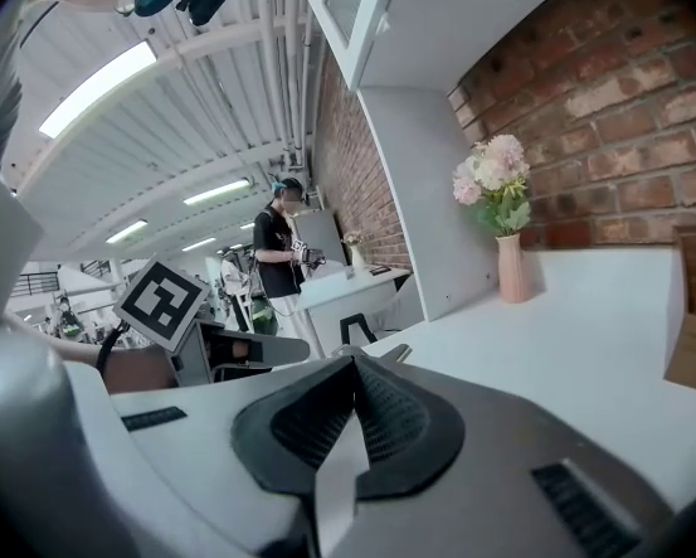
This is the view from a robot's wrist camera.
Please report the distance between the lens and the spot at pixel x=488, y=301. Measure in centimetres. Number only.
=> 34
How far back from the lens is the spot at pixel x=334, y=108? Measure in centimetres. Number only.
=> 121
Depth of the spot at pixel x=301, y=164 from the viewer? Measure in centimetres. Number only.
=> 281
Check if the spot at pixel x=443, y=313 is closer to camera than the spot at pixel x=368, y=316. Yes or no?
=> yes
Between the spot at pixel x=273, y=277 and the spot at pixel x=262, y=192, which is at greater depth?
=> spot at pixel x=262, y=192
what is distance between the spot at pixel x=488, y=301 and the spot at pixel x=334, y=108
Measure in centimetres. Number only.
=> 172
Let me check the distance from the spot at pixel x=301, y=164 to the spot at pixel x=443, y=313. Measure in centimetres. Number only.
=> 329
